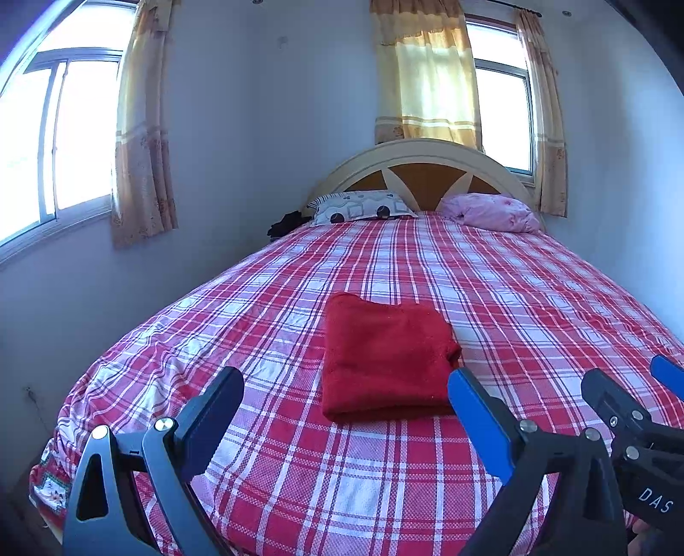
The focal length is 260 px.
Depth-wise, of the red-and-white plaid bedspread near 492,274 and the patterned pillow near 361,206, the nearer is the red-and-white plaid bedspread.
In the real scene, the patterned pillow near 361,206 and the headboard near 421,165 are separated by 25.4 inches, point to point.
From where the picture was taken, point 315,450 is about 10.3 inches away.
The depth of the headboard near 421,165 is 65.4 inches.
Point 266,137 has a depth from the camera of 71.8 inches.
